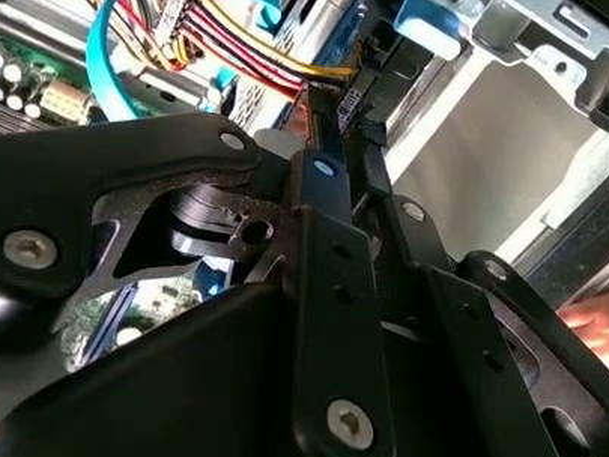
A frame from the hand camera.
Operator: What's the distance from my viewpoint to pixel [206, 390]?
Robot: That's 7.2 centimetres.
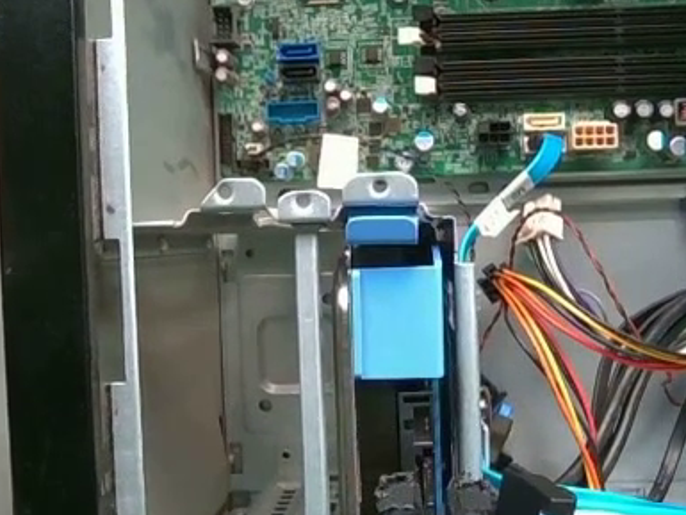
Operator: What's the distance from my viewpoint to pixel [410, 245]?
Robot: That's 16.4 centimetres.
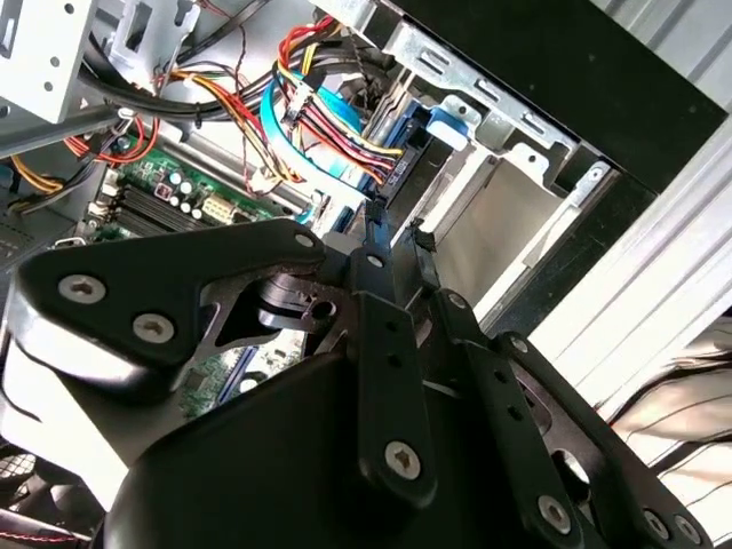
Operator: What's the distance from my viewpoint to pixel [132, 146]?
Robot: That's 32.8 centimetres.
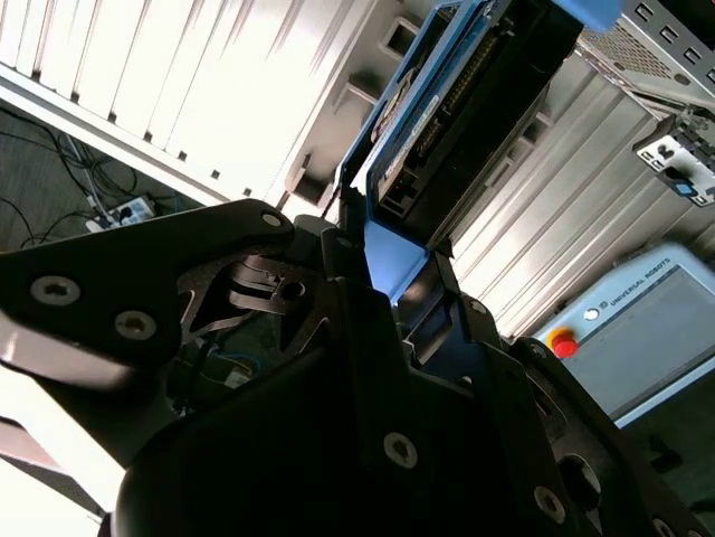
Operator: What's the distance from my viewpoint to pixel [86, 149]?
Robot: That's 130.2 centimetres.
